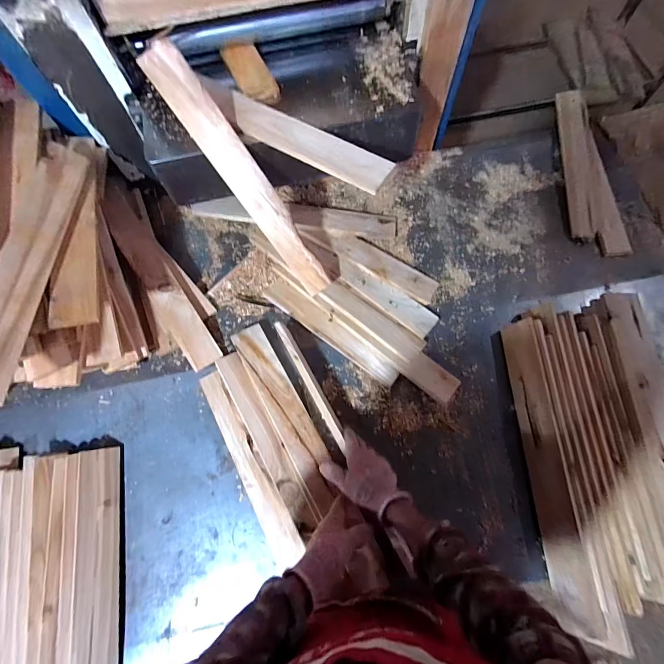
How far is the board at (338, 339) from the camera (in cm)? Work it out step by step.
Edge pixels: (269, 285), (396, 379)
Real size ≈ 35.6 cm
Size in pixels = √((396 − 269)² + (379 − 285)²) = 158 px
Focal length ≈ 340 px
Distance = focal length × real size / size in pixels = 340 × 35.6 / 158 = 76.6 cm
